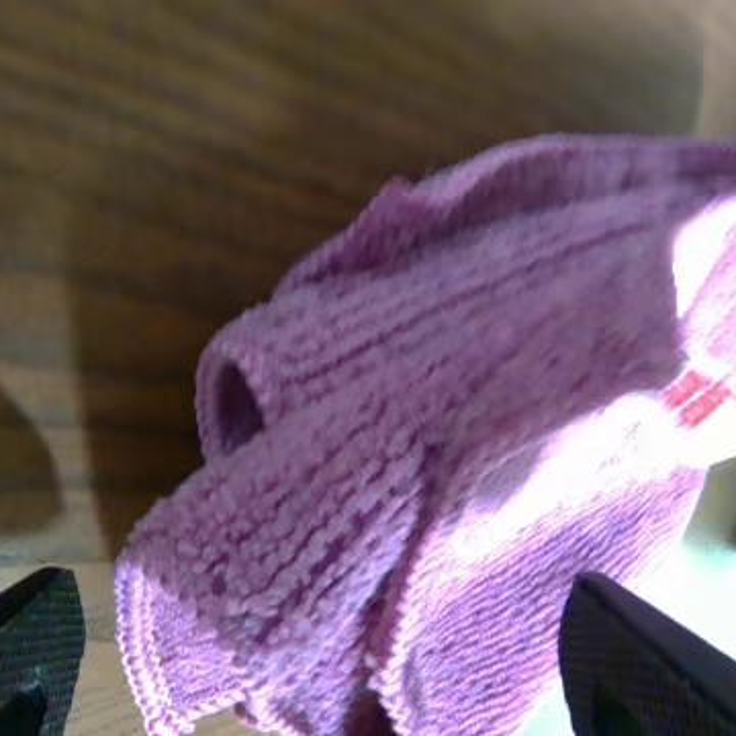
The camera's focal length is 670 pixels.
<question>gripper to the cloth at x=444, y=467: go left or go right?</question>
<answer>Right</answer>
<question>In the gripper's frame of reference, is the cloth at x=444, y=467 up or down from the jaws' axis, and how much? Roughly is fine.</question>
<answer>Up by 1 inch</answer>
